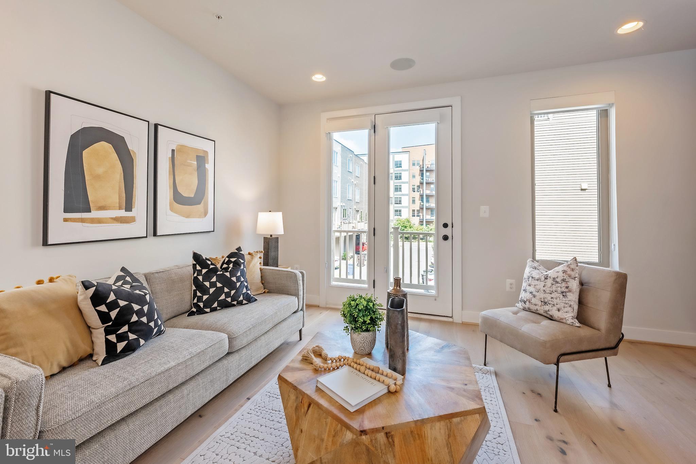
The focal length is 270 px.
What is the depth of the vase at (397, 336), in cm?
141.0
